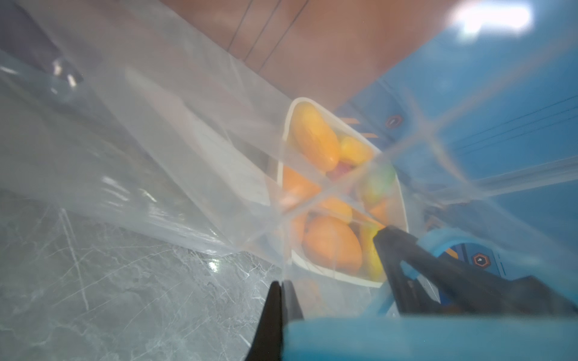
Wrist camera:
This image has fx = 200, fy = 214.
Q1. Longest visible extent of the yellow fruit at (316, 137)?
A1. Somewhere around 11.2 centimeters.

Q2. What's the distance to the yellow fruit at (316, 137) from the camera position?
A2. 31.9 centimeters from the camera.

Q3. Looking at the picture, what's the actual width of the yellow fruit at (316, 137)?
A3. Something like 6.0 centimeters.

